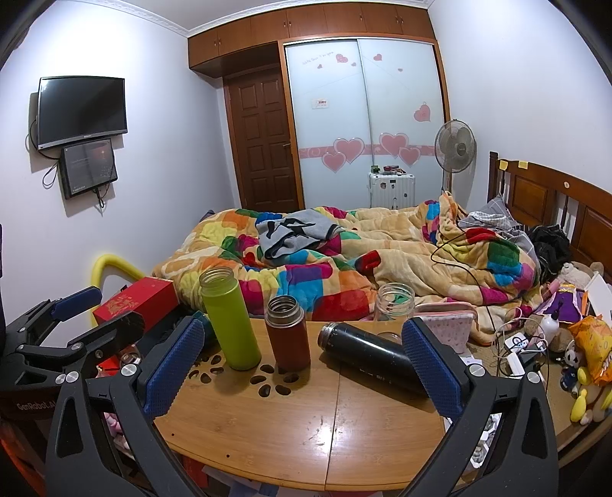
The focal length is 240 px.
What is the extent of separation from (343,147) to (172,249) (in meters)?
1.775

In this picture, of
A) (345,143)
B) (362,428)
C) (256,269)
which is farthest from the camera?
(345,143)

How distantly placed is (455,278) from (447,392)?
758mm

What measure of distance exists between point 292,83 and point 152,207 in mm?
1667

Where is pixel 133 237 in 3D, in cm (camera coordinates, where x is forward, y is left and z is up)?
(134.6, 116.6, 11.8)

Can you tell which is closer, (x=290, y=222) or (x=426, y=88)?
(x=290, y=222)

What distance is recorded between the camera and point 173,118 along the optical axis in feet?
5.464

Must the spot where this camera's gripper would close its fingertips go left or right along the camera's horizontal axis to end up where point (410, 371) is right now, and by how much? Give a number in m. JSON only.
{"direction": "right", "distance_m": 0.150}

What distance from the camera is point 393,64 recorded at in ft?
5.033

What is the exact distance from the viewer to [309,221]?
1023mm

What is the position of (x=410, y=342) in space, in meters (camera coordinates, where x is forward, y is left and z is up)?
(0.100, -0.053, -0.043)

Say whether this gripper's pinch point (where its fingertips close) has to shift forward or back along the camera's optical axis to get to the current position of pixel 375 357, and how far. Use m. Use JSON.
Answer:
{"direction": "forward", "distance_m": 0.178}

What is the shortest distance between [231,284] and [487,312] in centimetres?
72.0

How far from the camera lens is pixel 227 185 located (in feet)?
9.276

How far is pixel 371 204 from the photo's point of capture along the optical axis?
1842 millimetres

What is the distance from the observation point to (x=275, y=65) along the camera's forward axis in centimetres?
216.1

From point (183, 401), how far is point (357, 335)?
1.022 feet

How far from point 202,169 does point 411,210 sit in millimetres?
2089

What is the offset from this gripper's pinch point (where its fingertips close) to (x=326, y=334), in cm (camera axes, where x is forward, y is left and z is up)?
(23.7, -4.0, -9.4)

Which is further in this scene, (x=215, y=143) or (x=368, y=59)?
(x=215, y=143)

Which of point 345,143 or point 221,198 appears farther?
point 221,198

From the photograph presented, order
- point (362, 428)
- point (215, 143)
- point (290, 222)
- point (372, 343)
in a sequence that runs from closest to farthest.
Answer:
1. point (362, 428)
2. point (372, 343)
3. point (290, 222)
4. point (215, 143)

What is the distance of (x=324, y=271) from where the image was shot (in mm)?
708

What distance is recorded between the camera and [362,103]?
179.4 centimetres

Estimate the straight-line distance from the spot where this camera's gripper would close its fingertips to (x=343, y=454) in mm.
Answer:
242

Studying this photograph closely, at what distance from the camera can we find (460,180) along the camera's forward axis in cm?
172.5

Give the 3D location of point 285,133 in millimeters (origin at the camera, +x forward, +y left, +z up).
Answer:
(2563, 177, 1439)
